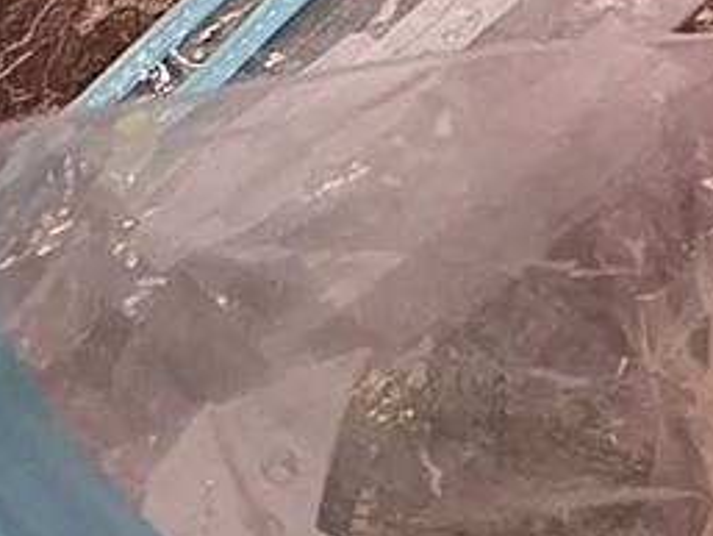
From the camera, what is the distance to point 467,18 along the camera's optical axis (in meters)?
0.313

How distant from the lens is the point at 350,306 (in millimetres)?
283

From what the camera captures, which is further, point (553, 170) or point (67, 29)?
point (67, 29)

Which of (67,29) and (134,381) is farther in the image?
(67,29)

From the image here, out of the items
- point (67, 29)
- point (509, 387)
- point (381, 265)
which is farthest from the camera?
point (67, 29)

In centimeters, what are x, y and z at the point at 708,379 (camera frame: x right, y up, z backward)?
(9.5, -2.9, -24.4)

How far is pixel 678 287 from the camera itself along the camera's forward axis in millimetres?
256

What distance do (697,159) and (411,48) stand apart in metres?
0.103

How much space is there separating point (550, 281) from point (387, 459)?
6.9 cm

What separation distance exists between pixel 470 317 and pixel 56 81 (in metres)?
0.209

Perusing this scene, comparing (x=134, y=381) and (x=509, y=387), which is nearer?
(x=509, y=387)

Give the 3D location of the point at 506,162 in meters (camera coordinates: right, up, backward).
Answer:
(0.045, 0.032, -0.285)

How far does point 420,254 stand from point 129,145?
0.394 ft

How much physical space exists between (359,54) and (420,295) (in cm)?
9.4

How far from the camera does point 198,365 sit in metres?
0.290

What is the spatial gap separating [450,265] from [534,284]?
2.5 centimetres

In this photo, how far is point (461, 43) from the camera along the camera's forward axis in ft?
1.013

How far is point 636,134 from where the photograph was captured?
27.5 centimetres

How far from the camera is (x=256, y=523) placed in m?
0.262

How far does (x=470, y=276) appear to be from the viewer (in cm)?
27.5

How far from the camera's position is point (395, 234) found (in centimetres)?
28.7

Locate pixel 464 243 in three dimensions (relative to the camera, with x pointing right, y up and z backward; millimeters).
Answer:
(32, 7, -279)

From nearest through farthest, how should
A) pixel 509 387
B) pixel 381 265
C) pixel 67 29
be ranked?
pixel 509 387 → pixel 381 265 → pixel 67 29
